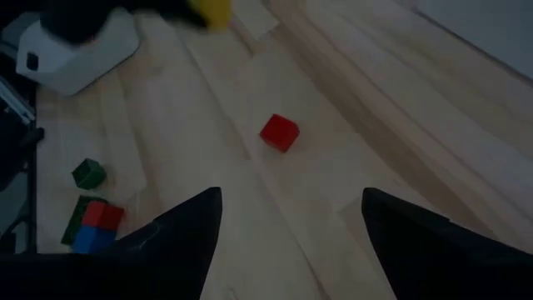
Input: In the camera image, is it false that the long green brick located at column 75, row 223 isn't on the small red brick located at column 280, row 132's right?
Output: No.
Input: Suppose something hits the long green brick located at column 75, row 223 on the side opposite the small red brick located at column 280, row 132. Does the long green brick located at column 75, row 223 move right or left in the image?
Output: Right.
